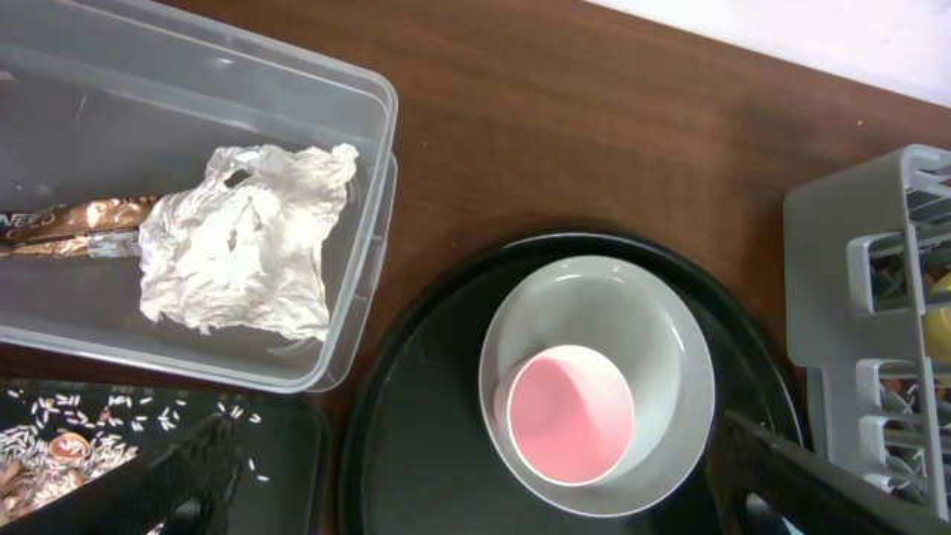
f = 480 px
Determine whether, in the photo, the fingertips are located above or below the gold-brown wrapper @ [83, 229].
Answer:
below
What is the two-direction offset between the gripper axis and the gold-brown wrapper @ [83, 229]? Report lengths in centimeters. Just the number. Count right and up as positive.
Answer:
-24.3, -3.6
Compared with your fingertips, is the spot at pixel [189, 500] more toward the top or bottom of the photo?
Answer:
bottom
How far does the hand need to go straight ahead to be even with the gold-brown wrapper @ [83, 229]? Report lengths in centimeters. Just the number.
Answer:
20.5
